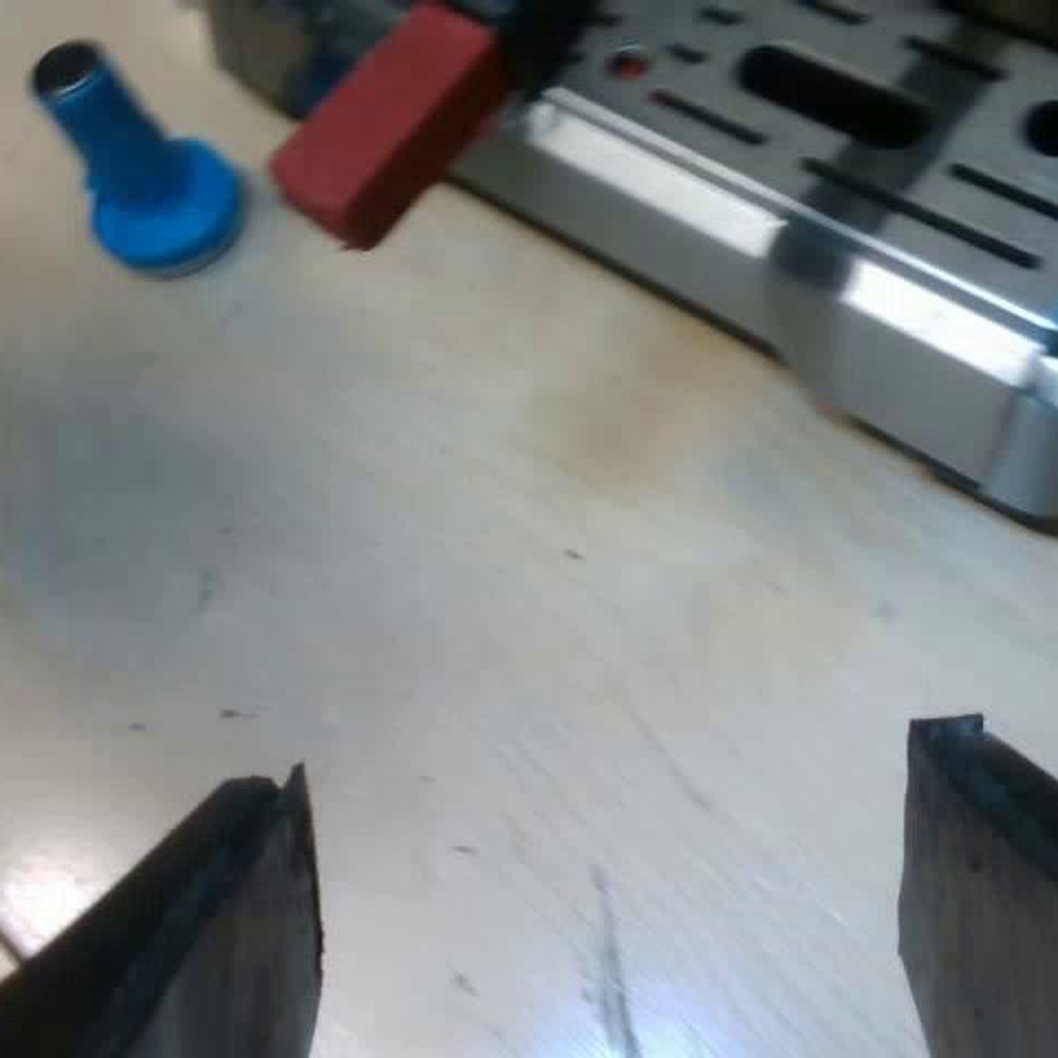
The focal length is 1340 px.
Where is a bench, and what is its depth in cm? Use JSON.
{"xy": [508, 574], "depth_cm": 37.8}
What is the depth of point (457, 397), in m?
0.41
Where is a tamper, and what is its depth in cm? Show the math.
Location: (144, 166)
Opposite edges: (32, 88), (222, 255)
Apparent size = √((222 − 32)² + (255 − 88)²) = 253 px
True size ≈ 7.5 cm
Depth = focal length × true size / apparent size = 1340 × 7.5 / 253 = 39.7 cm
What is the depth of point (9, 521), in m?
0.42
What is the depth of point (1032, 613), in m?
0.34
